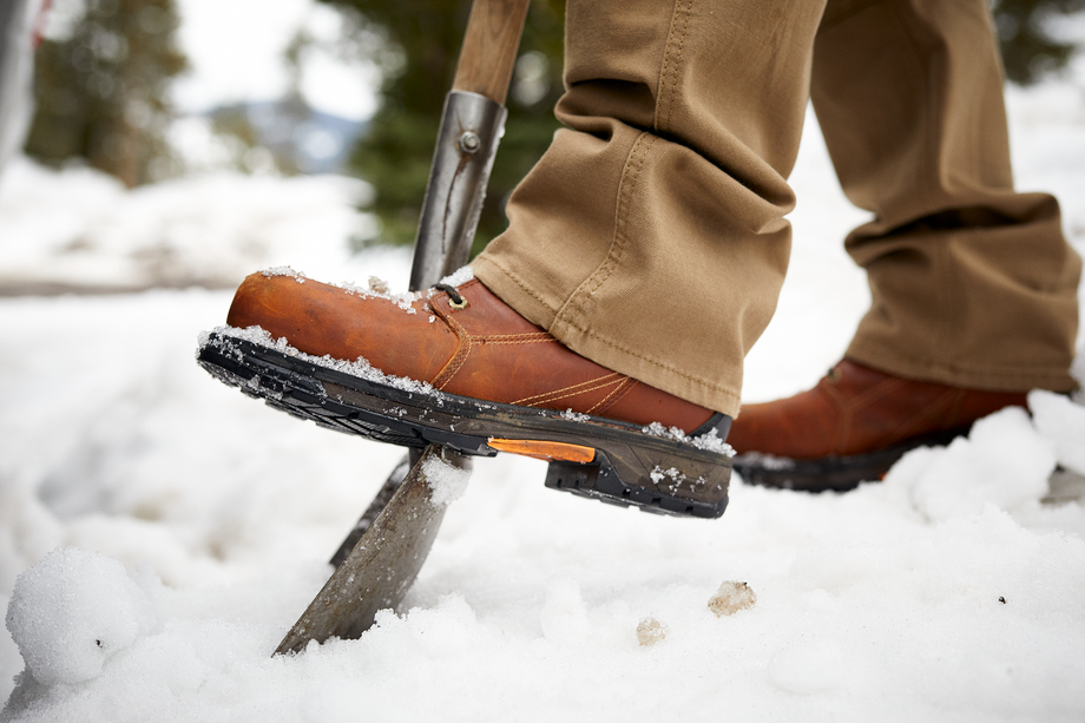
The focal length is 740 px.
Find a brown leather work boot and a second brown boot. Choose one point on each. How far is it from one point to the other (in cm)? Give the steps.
Brown leather work boot: pixel (468, 389), depth ~ 40.9 cm
Second brown boot: pixel (853, 428), depth ~ 57.9 cm
Difference across the image ~ 28.6 cm
Depth difference = 57.9 - 40.9 = 17.0 cm
Total distance = sqrt(difference across the image**2 + depth difference**2) = sqrt(28.6**2 + 17.0**2) = 33.3 cm
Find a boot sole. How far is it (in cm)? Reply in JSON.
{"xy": [485, 431], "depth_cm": 40.4}
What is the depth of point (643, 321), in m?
0.41
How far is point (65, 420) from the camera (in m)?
0.83
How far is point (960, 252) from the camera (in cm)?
54.9
